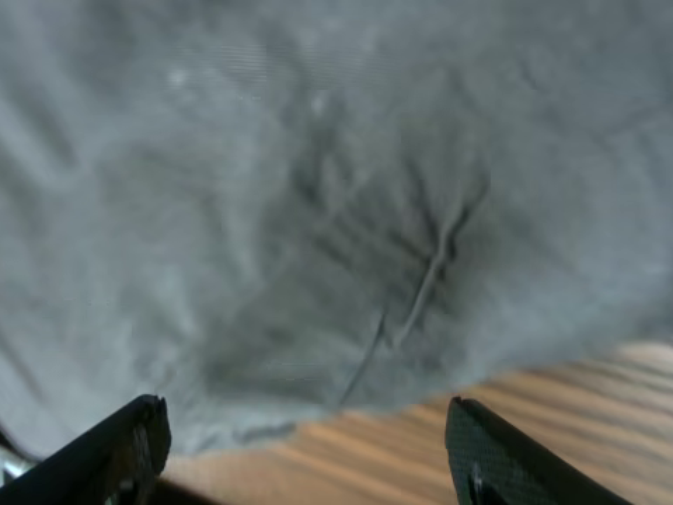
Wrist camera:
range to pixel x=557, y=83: 6.5 centimetres
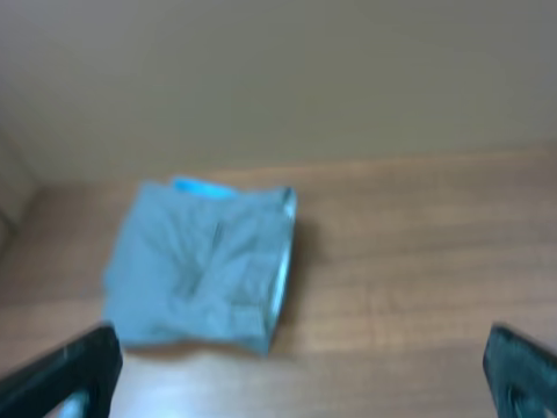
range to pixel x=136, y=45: 57.6 centimetres
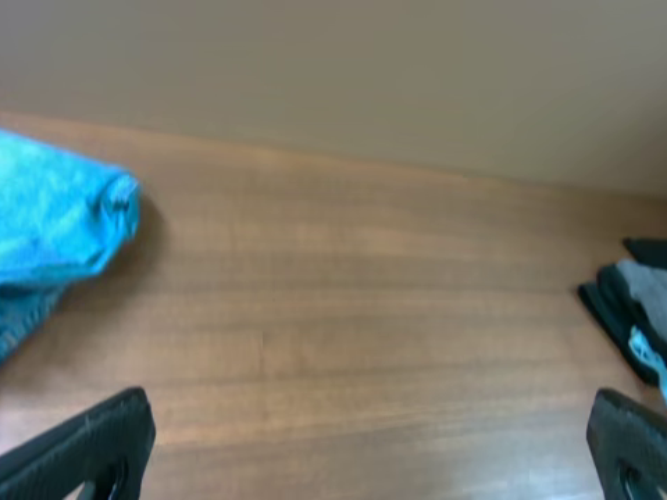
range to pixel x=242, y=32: 49.1 centimetres
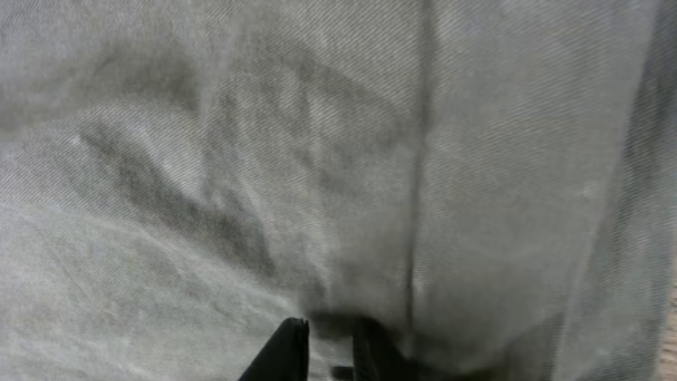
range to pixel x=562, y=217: 7.5 centimetres
